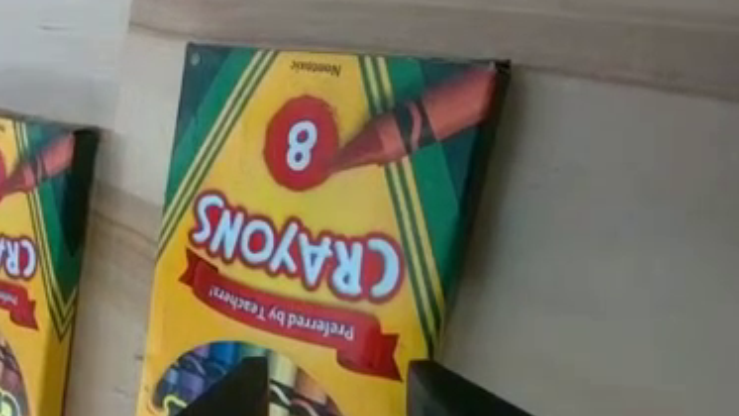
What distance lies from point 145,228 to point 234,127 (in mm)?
44

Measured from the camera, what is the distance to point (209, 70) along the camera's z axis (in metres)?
0.142

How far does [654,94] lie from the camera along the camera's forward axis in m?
0.112

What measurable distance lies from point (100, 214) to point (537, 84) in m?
0.117

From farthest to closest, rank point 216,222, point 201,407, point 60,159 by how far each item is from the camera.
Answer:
point 60,159 > point 216,222 > point 201,407

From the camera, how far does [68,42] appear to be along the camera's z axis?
0.178 metres

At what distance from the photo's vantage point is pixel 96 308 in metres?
0.170

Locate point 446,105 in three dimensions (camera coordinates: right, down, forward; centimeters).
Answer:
(1.3, -1.7, 11.7)

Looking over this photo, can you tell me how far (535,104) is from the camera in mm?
120

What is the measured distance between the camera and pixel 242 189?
13.6cm

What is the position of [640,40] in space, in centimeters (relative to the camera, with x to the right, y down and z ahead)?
(4.3, -2.7, 11.3)

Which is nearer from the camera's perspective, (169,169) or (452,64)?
(452,64)

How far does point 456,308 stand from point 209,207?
0.058 metres

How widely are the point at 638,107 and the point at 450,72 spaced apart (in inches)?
1.21

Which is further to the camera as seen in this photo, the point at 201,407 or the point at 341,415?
the point at 341,415

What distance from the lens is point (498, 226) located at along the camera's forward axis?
0.121 m

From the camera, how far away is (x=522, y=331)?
0.386 ft

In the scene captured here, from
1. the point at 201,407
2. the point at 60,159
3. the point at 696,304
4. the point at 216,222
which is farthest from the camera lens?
the point at 60,159

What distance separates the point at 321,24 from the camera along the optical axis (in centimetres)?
14.1

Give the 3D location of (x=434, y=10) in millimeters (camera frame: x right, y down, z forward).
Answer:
(12, -37, 129)

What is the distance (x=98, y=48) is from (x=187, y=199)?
0.199 ft

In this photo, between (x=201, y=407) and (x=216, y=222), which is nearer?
(x=201, y=407)

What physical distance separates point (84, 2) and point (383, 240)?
118mm
